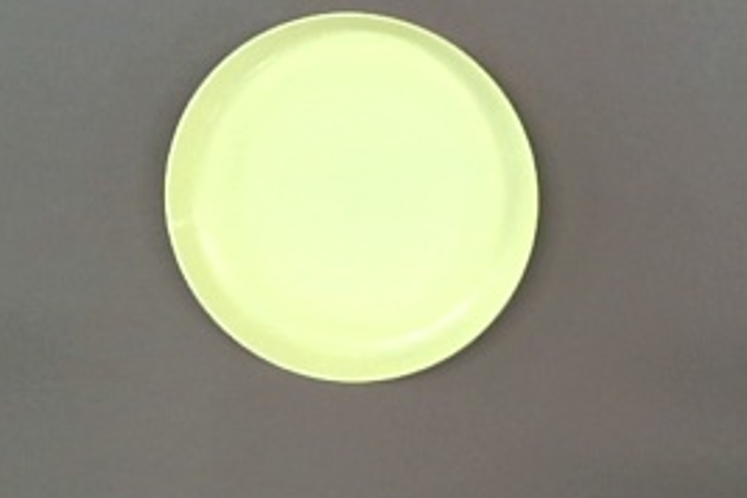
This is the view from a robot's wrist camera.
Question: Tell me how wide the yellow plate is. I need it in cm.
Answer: Around 18.5 cm across.

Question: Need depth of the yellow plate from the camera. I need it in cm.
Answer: Somewhere near 54.7 cm.

